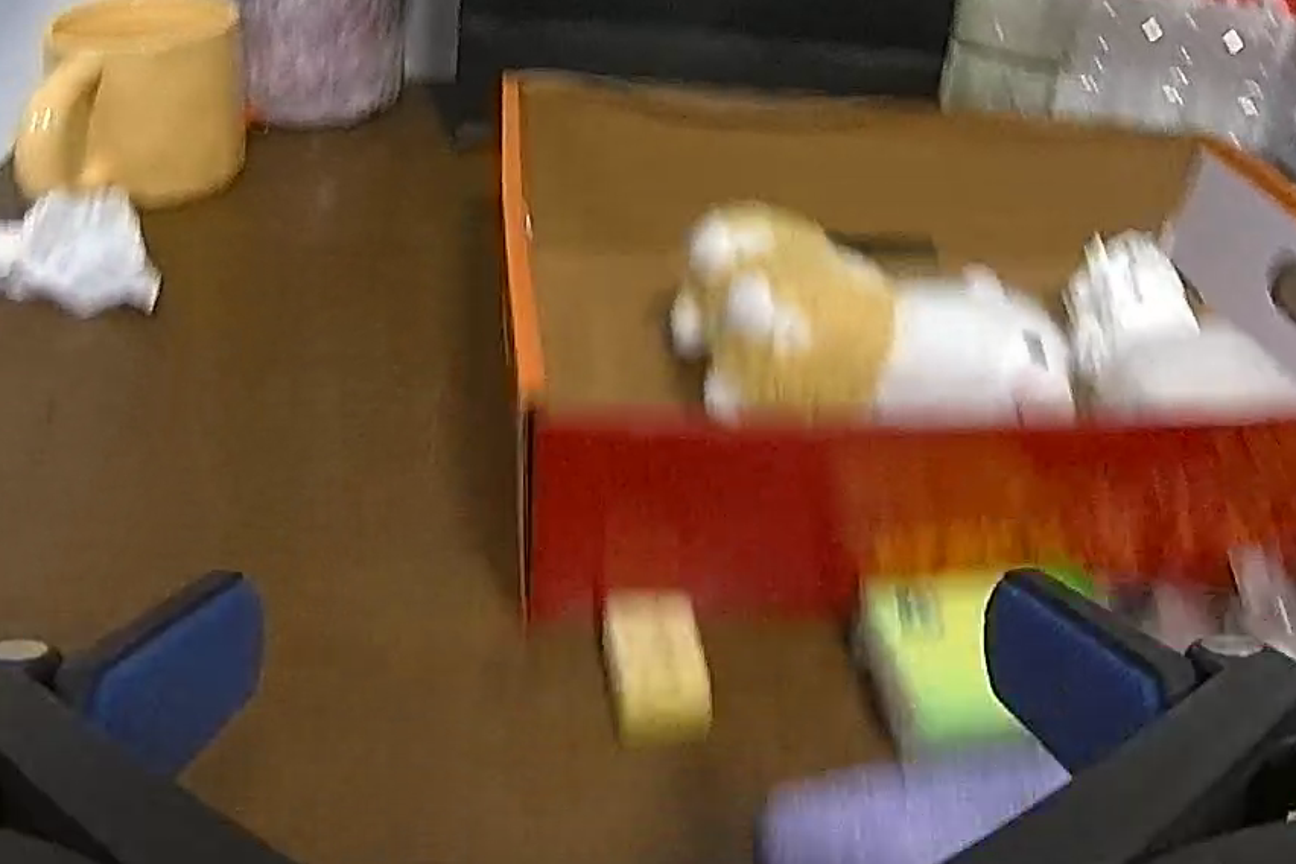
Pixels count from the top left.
Input: If the camera photo were rotated 180 degrees, which side of the yellow block seen at (651, 630) would the yellow mug appear on: right or left? Answer in JSON.
Output: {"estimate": "right"}
Input: Which direction, right or left as seen by the camera, moves the yellow block seen at (651, 630) horizontally farther from the yellow mug? Answer in JSON.
Output: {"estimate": "right"}
Input: If the true camera distance of the yellow mug were mistakenly recorded as the distance of the yellow block seen at (651, 630), would the recorded value for the yellow block seen at (651, 630) be too low or too high? Answer in JSON.
Output: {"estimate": "too high"}
Input: Suppose a cable pulls the yellow mug and the yellow block seen at (651, 630) toward the lens at the same speed. Does the yellow block seen at (651, 630) arrive first? Answer in JSON.
Output: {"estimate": "yes"}
Input: If the purple cloth seen at (863, 829) were pushed sideways toward the image's nearest edge, would it go left or right? Answer in JSON.
Output: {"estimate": "right"}
Input: The purple cloth seen at (863, 829) lands on which side, left or right, if the image is flipped top-to-bottom? Answer in JSON.
Output: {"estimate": "right"}
